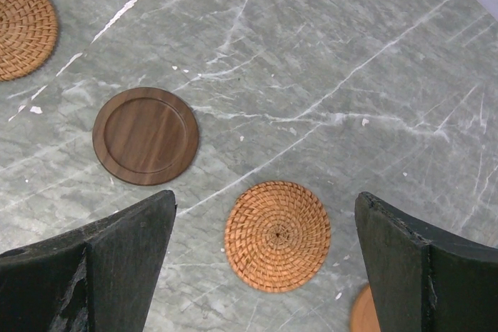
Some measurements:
- Depth of the woven coaster at x=277, y=235 from the viewer? Answer in millimetres. Tell me briefly.
- I'd say 302 millimeters.
- From the jaws, how far left or right is the woven coaster at x=277, y=235? Answer in millimetres. Tell me briefly.
- About 7 millimeters right, I think.
